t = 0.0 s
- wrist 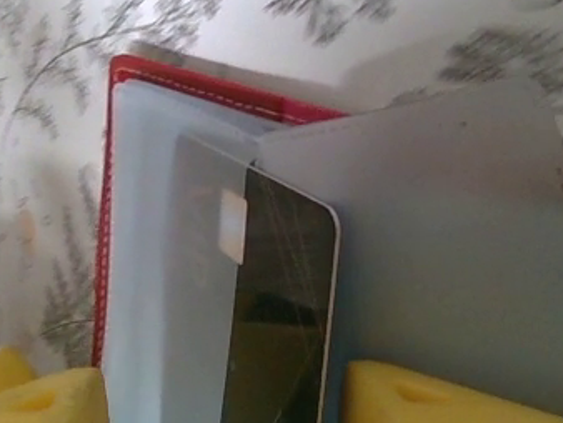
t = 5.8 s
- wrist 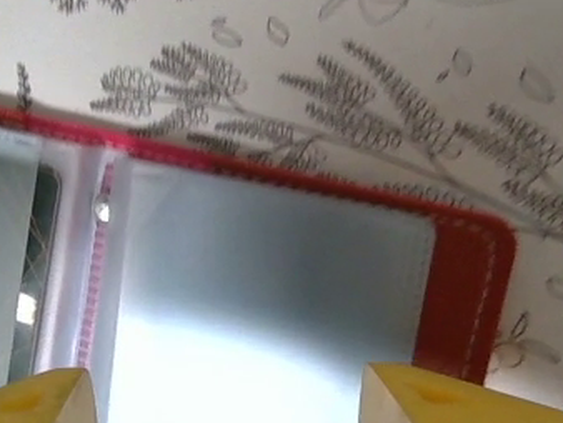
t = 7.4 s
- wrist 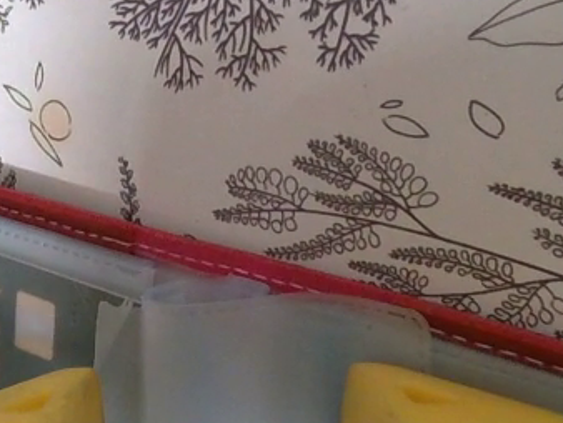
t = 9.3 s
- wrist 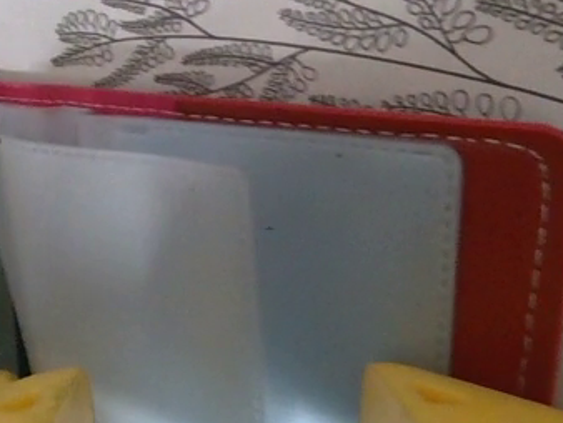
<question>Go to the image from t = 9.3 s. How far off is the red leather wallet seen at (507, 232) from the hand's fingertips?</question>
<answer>45mm</answer>
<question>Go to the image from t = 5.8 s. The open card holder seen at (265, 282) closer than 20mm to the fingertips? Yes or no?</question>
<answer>No</answer>
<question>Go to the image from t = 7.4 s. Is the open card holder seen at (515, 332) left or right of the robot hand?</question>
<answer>Right</answer>
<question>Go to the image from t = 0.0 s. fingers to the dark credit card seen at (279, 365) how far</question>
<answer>12mm</answer>
